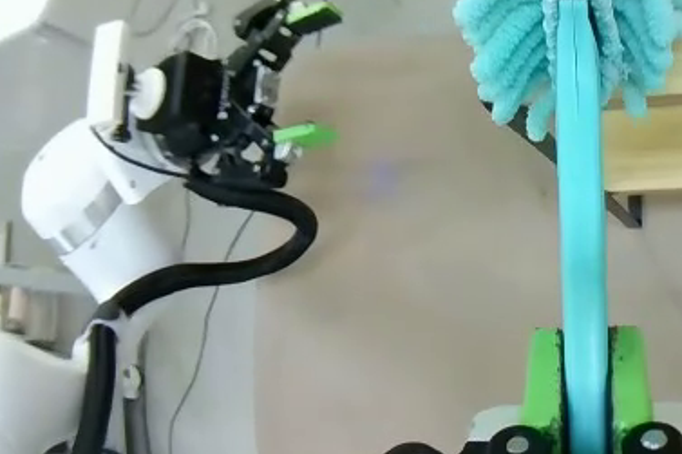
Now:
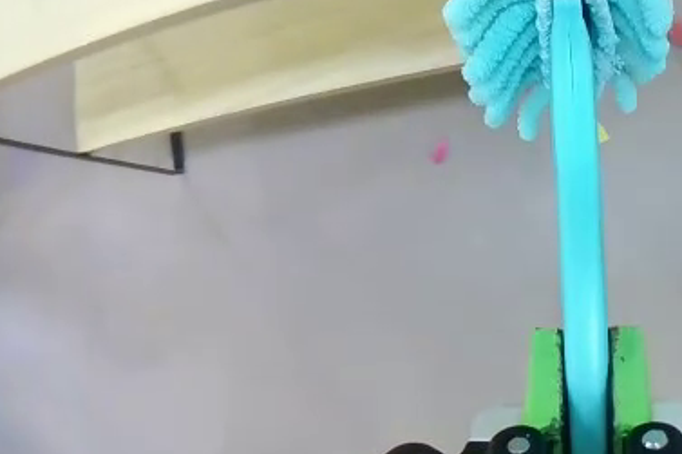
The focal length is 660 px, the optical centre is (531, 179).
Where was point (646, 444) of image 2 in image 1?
on the gripper
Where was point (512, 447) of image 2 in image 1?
on the gripper
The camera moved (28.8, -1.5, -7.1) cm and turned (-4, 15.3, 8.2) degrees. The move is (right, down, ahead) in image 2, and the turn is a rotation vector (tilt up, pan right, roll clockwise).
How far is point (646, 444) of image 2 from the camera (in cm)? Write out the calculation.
In image 1: it moves with the camera, so can't triangulate
Estimated depth ≈ 10.2 cm
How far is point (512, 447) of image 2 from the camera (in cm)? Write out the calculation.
In image 1: it moves with the camera, so can't triangulate
Estimated depth ≈ 10.3 cm
